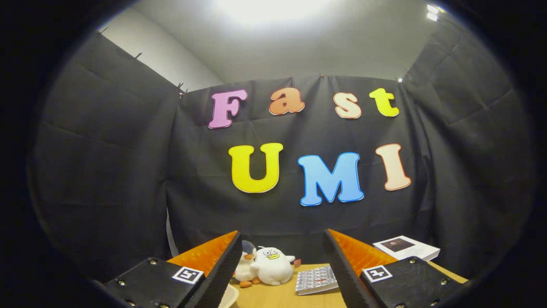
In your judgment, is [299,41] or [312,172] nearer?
[312,172]

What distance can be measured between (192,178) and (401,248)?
1197 mm

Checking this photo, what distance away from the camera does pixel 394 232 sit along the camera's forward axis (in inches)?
27.02

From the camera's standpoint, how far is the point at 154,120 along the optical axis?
0.959 metres

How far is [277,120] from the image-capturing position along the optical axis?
105.9 centimetres

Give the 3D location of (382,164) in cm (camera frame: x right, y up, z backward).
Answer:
(62.5, -6.1, -83.3)

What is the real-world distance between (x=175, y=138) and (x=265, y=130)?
0.666 meters

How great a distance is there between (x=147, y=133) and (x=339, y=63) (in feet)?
8.295

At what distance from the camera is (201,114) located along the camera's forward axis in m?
1.152

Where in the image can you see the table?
(279,305)

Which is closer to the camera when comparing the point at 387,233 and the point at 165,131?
the point at 387,233

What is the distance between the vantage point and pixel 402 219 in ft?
2.290

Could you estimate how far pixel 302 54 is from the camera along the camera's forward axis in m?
2.003

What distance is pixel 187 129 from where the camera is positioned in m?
1.126

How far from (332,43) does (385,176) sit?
6.755ft

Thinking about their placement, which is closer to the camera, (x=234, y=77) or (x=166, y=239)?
(x=166, y=239)

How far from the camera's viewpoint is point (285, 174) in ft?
3.069

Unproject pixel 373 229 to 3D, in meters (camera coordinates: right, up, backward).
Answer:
(0.547, -0.465, -0.726)
